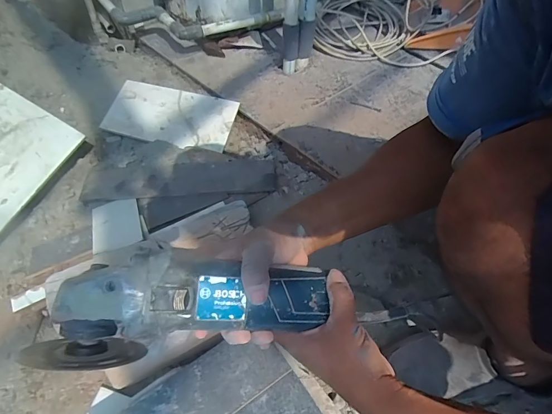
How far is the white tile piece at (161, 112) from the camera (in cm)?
84.8
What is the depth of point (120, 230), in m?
0.69
